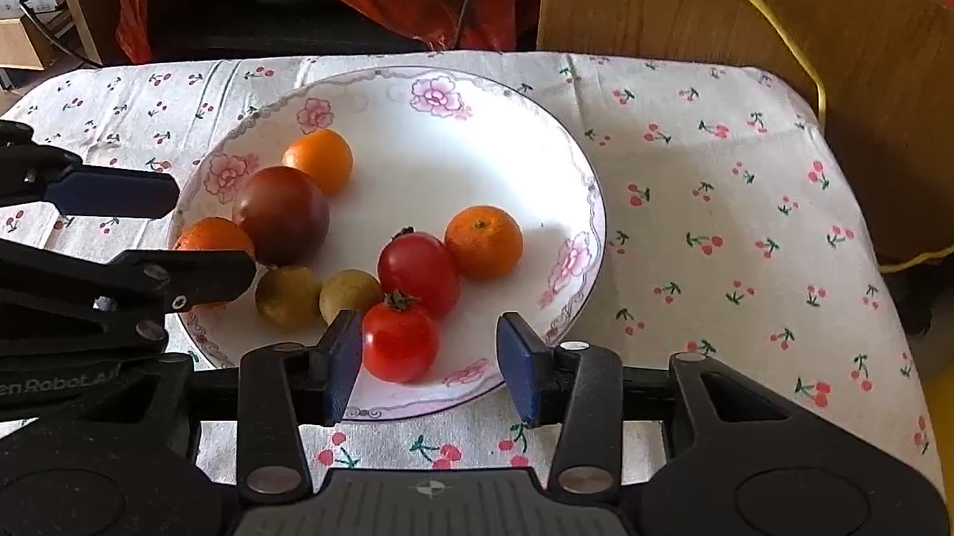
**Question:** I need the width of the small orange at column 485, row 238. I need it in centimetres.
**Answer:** about 2.8 cm

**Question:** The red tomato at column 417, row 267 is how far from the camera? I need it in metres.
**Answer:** about 0.193 m

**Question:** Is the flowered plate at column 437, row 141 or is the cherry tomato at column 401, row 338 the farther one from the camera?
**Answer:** the flowered plate

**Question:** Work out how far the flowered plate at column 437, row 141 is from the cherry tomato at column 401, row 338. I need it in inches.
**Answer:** about 4.8 in

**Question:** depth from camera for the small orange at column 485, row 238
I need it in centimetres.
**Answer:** about 20.3 cm

